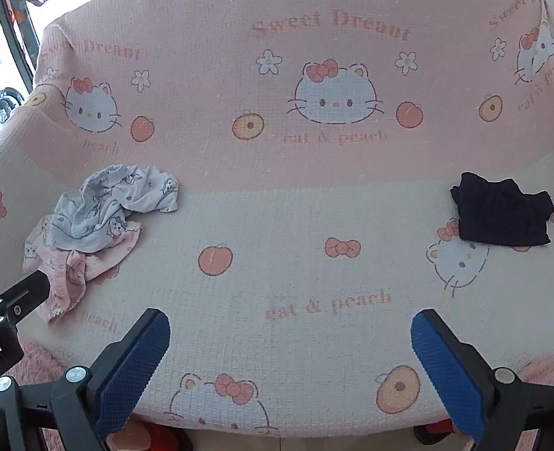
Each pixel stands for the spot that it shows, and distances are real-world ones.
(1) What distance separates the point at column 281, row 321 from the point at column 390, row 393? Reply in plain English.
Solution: The vector from the point at column 281, row 321 to the point at column 390, row 393 has a length of 18.4 centimetres.
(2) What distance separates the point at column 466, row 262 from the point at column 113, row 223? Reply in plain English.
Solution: The vector from the point at column 466, row 262 to the point at column 113, row 223 has a length of 63.8 centimetres.
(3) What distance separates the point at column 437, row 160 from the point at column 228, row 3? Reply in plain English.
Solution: The vector from the point at column 437, row 160 to the point at column 228, row 3 has a length of 57.4 centimetres.
